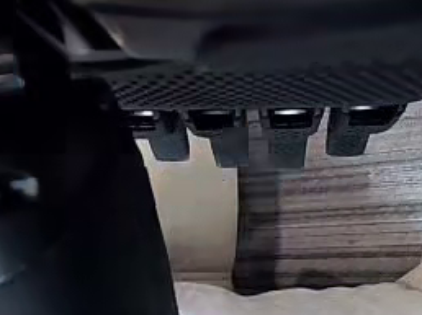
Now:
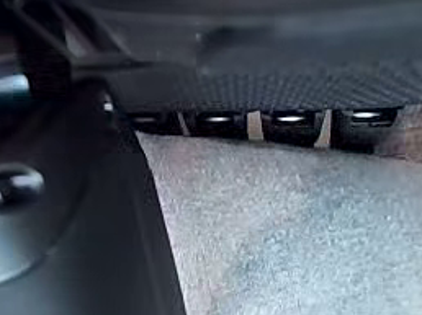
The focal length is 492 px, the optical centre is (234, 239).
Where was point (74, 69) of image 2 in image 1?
on the gripper
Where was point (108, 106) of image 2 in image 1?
on the gripper
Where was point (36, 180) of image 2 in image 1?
on the gripper
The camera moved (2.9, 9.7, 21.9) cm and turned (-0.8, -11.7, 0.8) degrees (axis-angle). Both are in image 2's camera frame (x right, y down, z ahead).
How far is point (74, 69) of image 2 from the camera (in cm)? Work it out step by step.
Same point in image 1: it moves with the camera, so can't triangulate
Estimated depth ≈ 6.0 cm
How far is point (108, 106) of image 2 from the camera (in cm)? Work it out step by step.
Same point in image 1: it moves with the camera, so can't triangulate
Estimated depth ≈ 6.1 cm
